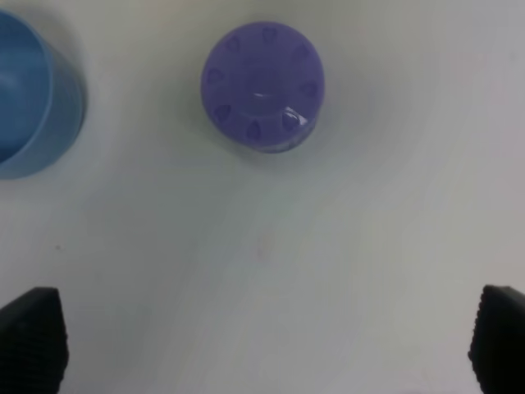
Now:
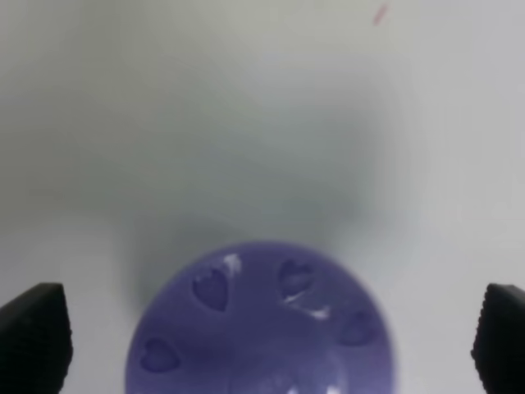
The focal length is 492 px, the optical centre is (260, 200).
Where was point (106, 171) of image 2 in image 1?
[388, 241]
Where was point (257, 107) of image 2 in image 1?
[475, 224]
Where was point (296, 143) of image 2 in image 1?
[493, 247]
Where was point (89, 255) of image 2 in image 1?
[371, 281]
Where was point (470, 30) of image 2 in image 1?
out of view
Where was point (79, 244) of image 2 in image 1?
[368, 274]
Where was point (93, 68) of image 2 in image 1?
[392, 190]
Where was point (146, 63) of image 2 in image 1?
[419, 192]
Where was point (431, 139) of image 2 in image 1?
out of view
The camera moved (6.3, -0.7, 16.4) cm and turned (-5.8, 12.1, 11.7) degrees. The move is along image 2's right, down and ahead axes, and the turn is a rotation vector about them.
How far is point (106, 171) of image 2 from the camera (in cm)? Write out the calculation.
Same point in image 1: (388, 241)
Lens distortion: small
Without the rotation = (388, 241) rotated by (5.8, -12.1, -11.7) degrees = (282, 175)
Parallax in x = 282 − 106 = 176 px
Pixels from centre = 282 − 260 = 22 px
Depth = (focal length × move right − pixels from centre × move ahead) / parallax = (492 × 6.3 − 22 × 16.4) / 176 = (3099.6 − 360.8) / 176 = 2738.8 / 176 = 15.6 cm
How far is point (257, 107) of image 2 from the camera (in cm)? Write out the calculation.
Same point in image 1: (475, 224)
Lens distortion: small
Without the rotation = (475, 224) rotated by (5.8, -12.1, -11.7) degrees = (357, 143)
Parallax in x = 357 − 257 = 100 px
Pixels from centre = 357 − 260 = 97 px
Depth = (focal length × move right − pixels from centre × move ahead) / parallax = (492 × 6.3 − 97 × 16.4) / 100 = (3099.6 − 1590.8) / 100 = 1508.8 / 100 = 15.1 cm
